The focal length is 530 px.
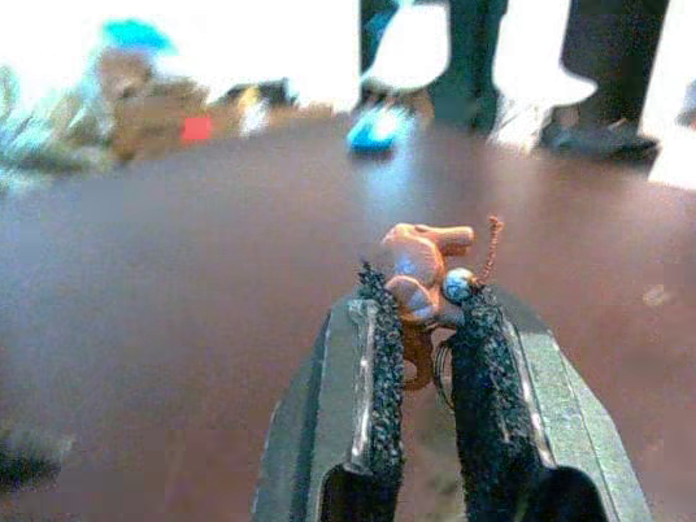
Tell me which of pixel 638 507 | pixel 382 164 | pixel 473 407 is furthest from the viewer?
pixel 382 164

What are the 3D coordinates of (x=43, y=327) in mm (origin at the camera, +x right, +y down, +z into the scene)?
(-218, 48, 389)

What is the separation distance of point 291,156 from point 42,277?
0.463 m

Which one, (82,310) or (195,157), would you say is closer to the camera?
(82,310)

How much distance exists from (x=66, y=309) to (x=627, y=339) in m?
0.416

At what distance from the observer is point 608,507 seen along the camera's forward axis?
0.061 m

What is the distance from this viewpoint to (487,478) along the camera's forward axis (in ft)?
0.242

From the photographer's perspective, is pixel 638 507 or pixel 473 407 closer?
pixel 638 507

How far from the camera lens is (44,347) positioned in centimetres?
36.6

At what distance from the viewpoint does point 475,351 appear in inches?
3.36

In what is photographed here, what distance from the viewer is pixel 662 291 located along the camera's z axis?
433mm

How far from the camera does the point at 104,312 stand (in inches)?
16.09

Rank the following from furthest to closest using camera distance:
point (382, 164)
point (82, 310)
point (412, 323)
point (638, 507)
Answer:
1. point (382, 164)
2. point (82, 310)
3. point (412, 323)
4. point (638, 507)

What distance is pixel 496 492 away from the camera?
72mm

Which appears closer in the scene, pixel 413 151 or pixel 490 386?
pixel 490 386

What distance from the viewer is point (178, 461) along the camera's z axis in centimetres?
26.6

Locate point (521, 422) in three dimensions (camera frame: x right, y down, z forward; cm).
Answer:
(2.3, 2.2, 7.0)

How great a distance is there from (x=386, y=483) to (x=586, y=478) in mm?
25

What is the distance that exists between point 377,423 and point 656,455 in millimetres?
257

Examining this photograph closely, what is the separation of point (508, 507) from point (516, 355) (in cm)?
2.1

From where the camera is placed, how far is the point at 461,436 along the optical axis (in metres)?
0.087

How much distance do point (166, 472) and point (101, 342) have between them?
144mm

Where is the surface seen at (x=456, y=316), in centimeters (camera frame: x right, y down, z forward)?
(2.1, 1.0, 9.9)
